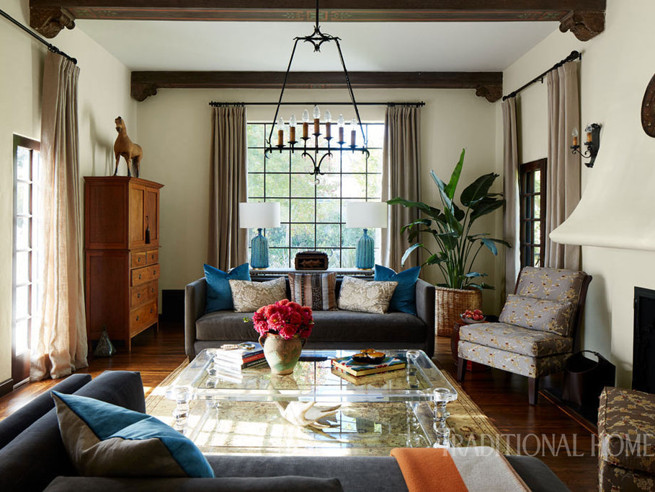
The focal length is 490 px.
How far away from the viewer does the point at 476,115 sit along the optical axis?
635 centimetres

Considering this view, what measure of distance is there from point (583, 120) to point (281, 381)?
3348 mm

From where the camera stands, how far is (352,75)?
613cm

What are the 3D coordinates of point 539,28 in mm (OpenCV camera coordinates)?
(2017, -2068, 4724)

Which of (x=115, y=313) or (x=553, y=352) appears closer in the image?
(x=553, y=352)

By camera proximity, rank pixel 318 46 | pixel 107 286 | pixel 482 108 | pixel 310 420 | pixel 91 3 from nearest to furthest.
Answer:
pixel 310 420, pixel 318 46, pixel 91 3, pixel 107 286, pixel 482 108

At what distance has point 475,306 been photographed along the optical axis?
5670 millimetres

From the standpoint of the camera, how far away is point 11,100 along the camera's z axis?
3.67m

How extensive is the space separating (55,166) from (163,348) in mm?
2036

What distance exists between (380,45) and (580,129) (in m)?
2.17

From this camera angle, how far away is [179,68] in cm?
598

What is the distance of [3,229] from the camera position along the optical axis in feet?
11.9

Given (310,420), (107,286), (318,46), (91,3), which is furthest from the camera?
(107,286)

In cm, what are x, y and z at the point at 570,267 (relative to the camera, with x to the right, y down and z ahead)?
(204, 18, 417)

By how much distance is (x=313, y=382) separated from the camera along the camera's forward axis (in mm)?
2786

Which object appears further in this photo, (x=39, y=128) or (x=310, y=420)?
(x=39, y=128)

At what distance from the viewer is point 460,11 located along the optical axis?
12.9ft

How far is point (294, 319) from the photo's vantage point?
9.37ft

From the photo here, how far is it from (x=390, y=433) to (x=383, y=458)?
2.69ft

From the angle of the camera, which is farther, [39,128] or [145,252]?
[145,252]

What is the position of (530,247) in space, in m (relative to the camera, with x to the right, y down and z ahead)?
(2.22, 0.02, 5.41)

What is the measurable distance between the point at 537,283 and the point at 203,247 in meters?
4.06

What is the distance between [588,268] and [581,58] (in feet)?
5.89
